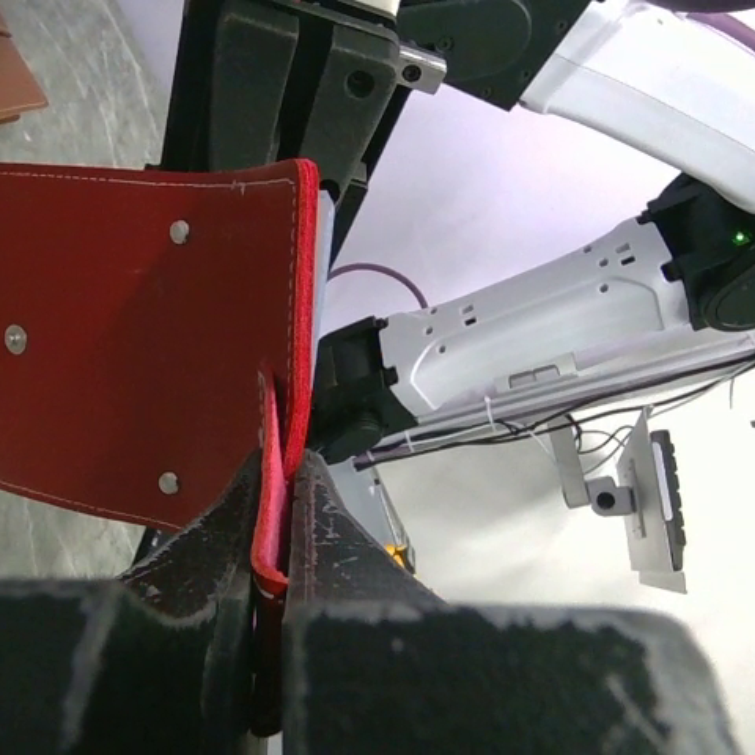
Where is the red card holder @ (137, 271) left-right relative to the gripper fingers, and how far?
A) right by 4 cm
B) left by 4 cm

B

how far forward along the tool axis is the red card holder @ (137, 271) relative to the finger tips
A) 15 cm
B) 4 cm
C) 10 cm
D) 6 cm

B

